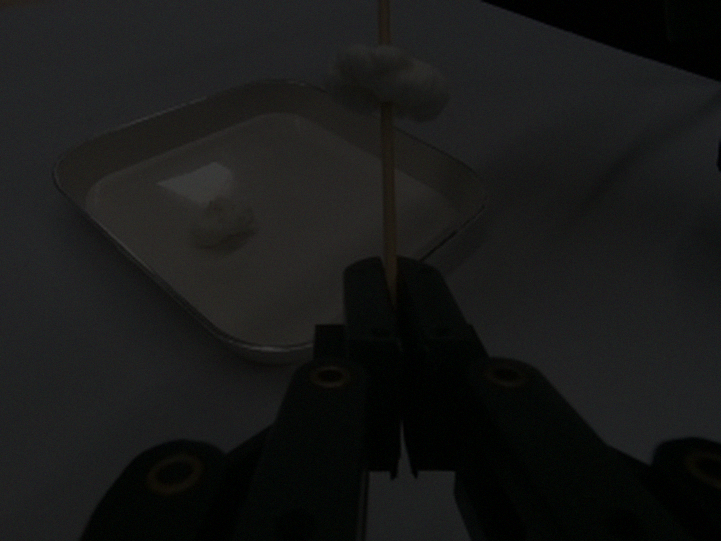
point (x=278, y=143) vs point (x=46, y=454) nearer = point (x=46, y=454)
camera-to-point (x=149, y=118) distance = 9 inches
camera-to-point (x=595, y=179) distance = 11 inches
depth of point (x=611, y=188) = 11 inches
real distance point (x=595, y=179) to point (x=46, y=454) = 11 inches
